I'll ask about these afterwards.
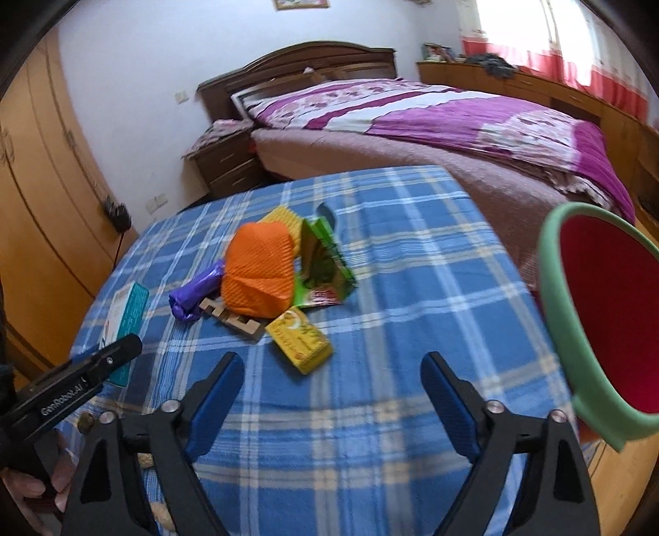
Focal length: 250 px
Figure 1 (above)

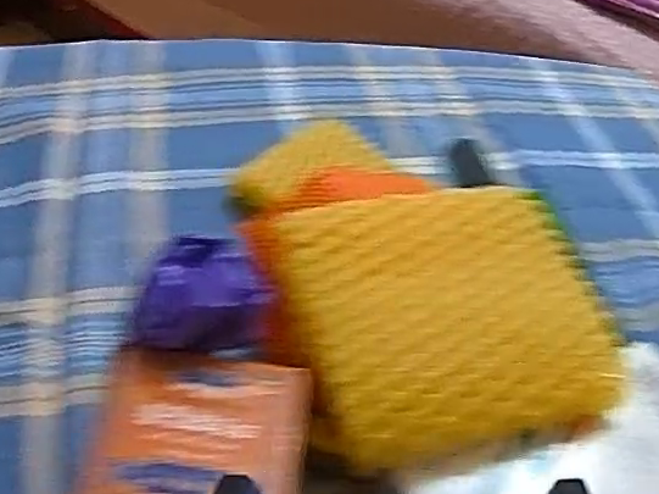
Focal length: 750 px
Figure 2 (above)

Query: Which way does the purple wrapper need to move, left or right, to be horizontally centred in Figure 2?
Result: Right
